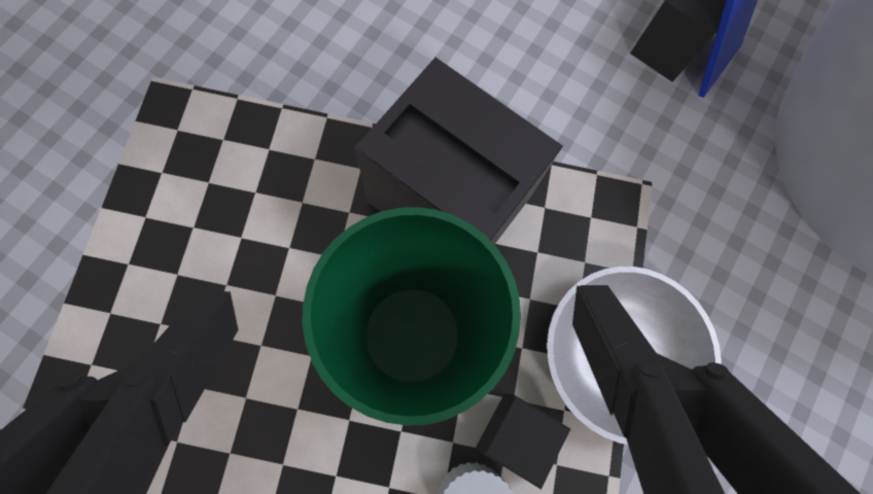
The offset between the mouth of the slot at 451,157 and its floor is 6 millimetres.
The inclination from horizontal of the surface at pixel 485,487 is 0 deg.
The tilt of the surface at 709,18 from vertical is 90 deg.
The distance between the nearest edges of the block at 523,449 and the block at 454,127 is 66 millimetres.
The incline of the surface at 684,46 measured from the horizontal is 90 deg.
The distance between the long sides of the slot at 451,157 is 19 millimetres.
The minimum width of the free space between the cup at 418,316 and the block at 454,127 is 9 millimetres.
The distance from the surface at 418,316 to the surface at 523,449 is 86 millimetres.
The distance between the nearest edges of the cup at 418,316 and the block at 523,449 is 27 millimetres.
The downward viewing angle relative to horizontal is 75 deg.
